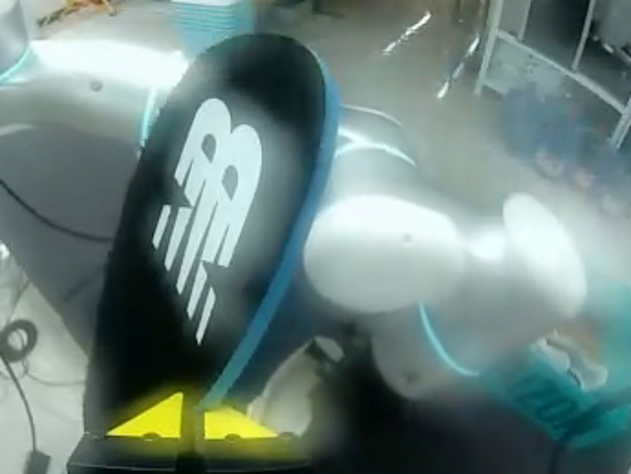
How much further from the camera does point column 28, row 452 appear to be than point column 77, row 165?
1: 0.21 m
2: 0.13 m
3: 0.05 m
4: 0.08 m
2
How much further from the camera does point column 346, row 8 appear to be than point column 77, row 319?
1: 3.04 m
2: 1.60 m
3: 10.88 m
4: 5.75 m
1
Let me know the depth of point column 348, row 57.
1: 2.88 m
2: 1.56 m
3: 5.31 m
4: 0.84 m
1
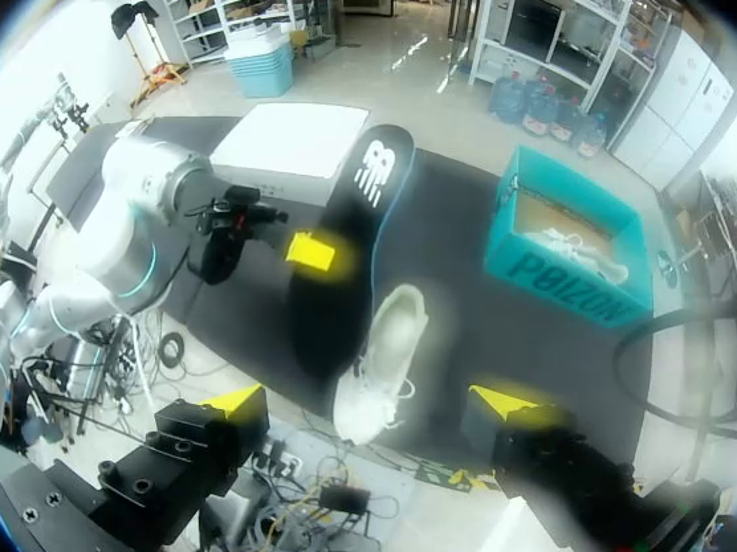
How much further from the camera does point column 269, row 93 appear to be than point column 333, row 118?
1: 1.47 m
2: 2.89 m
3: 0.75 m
1
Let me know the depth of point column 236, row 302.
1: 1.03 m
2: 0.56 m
2
